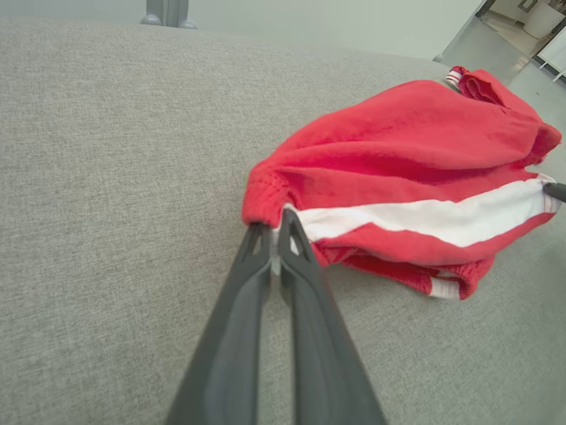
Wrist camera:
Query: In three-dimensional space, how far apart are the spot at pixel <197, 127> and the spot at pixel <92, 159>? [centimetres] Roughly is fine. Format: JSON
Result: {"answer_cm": 8}
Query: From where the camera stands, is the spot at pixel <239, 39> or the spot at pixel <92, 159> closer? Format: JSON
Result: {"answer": "spot at pixel <92, 159>"}
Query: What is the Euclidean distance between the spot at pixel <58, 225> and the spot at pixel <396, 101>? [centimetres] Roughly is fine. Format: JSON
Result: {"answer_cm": 23}
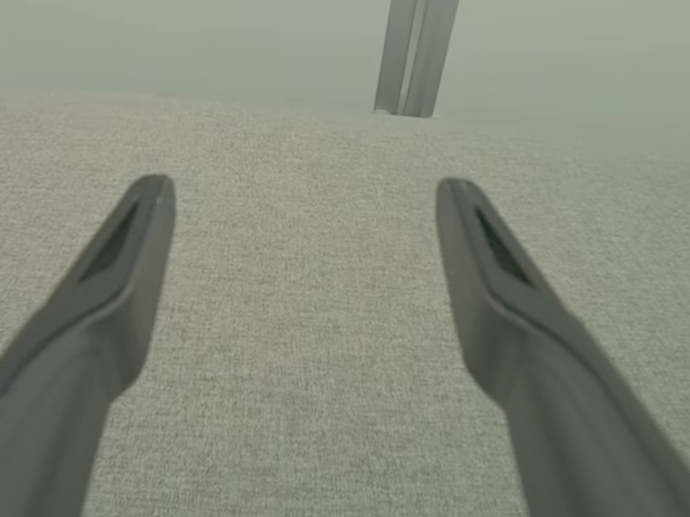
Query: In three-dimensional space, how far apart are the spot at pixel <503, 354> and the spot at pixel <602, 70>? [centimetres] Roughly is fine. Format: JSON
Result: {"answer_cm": 86}
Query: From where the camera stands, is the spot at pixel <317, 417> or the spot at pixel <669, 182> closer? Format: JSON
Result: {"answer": "spot at pixel <317, 417>"}
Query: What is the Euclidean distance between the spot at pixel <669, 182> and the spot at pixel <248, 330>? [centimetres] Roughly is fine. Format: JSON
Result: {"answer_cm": 33}
